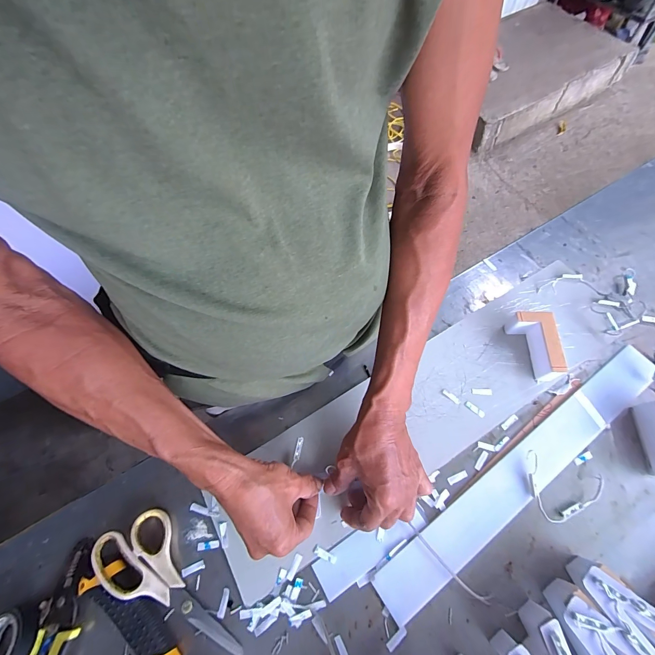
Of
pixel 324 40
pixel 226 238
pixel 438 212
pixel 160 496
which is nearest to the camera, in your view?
pixel 324 40

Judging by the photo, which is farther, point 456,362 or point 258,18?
point 456,362

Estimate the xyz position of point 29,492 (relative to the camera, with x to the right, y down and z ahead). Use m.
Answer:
(-0.987, 0.543, 1.138)

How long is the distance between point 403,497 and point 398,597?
124 millimetres

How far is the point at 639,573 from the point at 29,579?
2.206 ft

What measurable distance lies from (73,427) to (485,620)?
4.449 ft

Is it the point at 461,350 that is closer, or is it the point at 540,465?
the point at 540,465

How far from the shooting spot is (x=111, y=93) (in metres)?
0.137

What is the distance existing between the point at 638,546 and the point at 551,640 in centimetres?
15.7

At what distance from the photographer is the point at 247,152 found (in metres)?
0.200

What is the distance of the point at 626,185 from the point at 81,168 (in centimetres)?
77.6

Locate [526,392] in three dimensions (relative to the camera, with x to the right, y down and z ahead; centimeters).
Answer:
(26.6, 8.5, 43.5)

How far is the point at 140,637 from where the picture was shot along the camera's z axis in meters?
0.347

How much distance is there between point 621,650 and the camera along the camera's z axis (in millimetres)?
295

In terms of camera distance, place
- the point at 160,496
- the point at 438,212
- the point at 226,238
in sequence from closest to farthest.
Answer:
the point at 226,238 < the point at 438,212 < the point at 160,496

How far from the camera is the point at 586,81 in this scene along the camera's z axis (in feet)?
5.302

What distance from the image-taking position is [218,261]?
239 millimetres

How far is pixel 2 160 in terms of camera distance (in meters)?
0.154

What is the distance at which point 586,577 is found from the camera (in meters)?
0.319

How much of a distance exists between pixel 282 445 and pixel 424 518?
0.620 ft

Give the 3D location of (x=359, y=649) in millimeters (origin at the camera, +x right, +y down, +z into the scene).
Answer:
(33, 328, 346)

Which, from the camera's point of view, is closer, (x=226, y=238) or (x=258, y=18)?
(x=258, y=18)

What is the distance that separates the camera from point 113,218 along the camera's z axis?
0.190 m
